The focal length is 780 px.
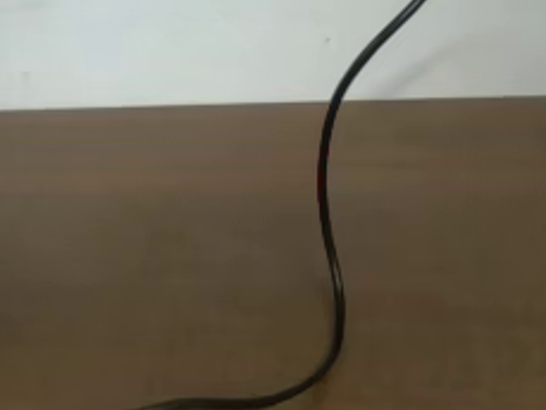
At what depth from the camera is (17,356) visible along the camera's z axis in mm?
388

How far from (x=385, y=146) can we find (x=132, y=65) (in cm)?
23.0

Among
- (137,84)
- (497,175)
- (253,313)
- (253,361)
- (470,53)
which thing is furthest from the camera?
(137,84)

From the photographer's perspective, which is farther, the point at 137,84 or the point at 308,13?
the point at 137,84

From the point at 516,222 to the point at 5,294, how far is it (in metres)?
0.294

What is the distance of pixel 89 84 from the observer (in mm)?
656

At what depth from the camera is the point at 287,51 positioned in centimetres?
61.0

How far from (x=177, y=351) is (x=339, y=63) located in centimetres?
31.0

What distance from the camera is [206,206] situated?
0.500m

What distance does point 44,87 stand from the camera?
665 millimetres

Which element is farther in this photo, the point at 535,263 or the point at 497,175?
the point at 497,175

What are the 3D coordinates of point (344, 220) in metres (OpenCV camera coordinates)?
(0.043, 0.009, 0.468)

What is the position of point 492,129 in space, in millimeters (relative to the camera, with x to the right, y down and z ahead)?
(156, -53, 549)

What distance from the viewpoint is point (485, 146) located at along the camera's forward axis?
1.735 feet

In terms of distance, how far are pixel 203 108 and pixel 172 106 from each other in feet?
0.100

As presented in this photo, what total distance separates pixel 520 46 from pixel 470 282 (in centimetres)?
25.1

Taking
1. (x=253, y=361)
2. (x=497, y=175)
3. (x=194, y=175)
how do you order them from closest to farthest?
(x=253, y=361)
(x=497, y=175)
(x=194, y=175)

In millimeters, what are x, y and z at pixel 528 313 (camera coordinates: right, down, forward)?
(124, 52, 376)

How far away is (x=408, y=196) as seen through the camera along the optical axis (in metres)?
0.482

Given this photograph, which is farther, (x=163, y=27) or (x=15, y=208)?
(x=163, y=27)

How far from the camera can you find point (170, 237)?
472 millimetres

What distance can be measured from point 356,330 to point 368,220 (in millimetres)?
102

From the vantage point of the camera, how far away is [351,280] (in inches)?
16.31
